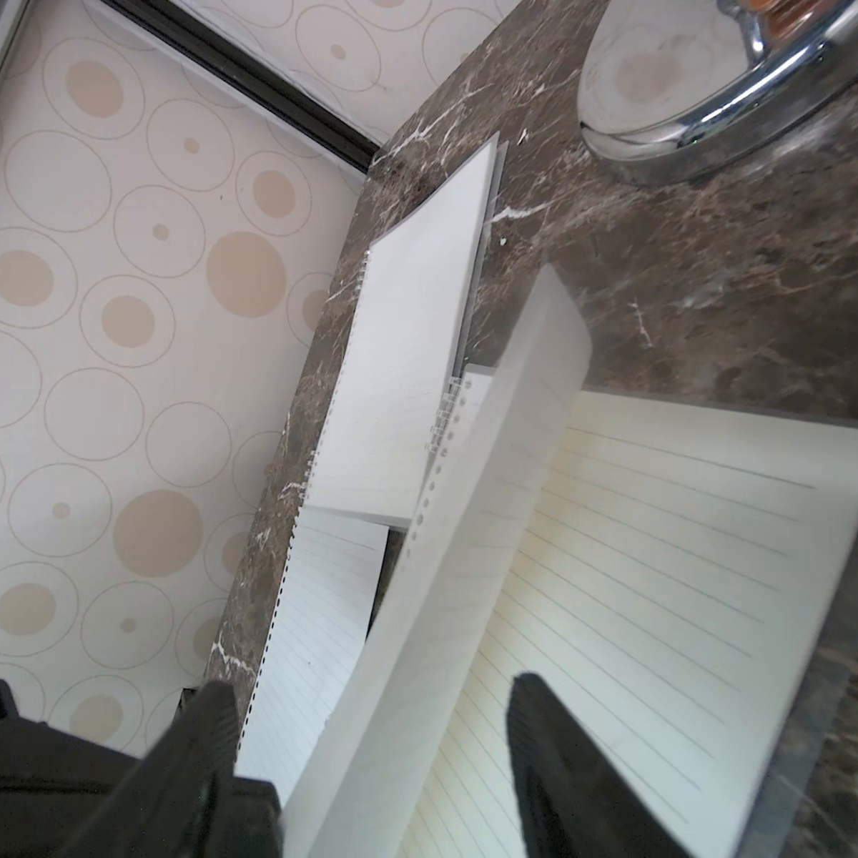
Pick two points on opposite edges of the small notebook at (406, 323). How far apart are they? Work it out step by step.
Real size ≈ 25.5 cm
Edges: (356, 515), (443, 184)
Size in the image = √((443 - 356)² + (515 - 184)²) = 342 px
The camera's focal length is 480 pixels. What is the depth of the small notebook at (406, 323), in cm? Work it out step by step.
Depth = focal length · real size / size in the image = 480 · 25.5 / 342 = 35.8 cm
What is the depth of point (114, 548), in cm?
59.1
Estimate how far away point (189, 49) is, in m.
0.585
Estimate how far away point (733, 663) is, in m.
0.131
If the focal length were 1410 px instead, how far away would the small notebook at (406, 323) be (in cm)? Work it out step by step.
Depth = focal length · real size / size in the image = 1410 · 25.5 / 342 = 105.1 cm
